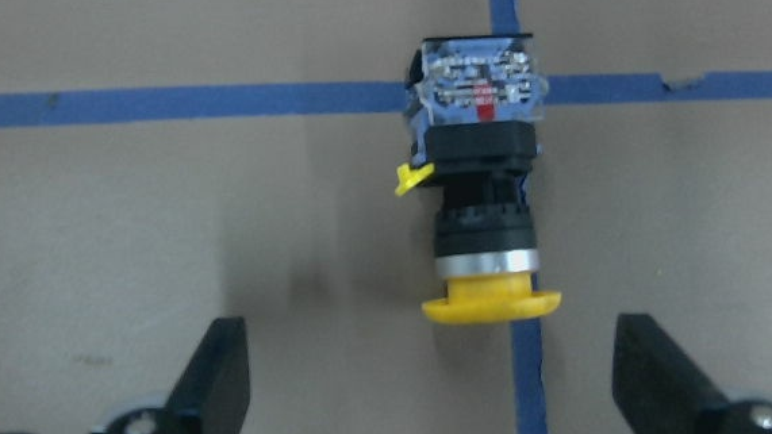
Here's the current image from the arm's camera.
The remaining forward travel before the fingers are even with the yellow cap located at <483, 298> is 1 cm.
